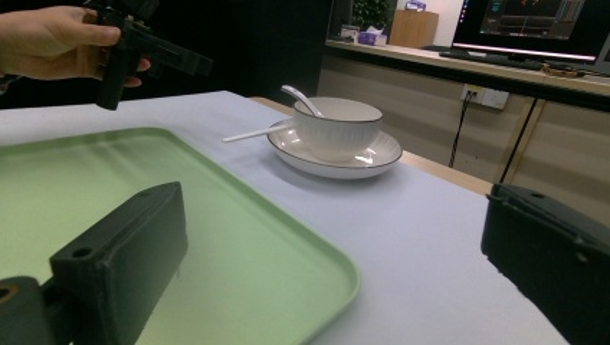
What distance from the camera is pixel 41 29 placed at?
30.8cm

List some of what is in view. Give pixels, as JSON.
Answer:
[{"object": "chopsticks", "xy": [255, 132]}]

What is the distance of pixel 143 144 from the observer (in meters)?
0.41

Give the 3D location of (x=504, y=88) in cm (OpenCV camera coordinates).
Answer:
(79.6, -33.7, 123.0)

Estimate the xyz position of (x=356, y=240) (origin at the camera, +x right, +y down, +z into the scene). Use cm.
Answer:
(4.7, 6.0, 27.9)

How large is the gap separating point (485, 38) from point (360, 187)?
1.62 metres

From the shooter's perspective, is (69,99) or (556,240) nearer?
(556,240)

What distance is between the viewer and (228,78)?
1016 millimetres

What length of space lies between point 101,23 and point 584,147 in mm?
1510

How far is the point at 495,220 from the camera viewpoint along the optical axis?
3.26 inches

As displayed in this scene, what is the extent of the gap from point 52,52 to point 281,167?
0.890ft

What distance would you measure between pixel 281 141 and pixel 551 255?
0.37 meters

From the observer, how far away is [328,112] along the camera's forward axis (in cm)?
44.0

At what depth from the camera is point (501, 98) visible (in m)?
1.25

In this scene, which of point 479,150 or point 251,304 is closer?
point 251,304

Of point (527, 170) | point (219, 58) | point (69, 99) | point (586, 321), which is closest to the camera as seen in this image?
point (586, 321)

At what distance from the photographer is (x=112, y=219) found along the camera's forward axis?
67 mm

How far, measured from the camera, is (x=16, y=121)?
1.487 ft
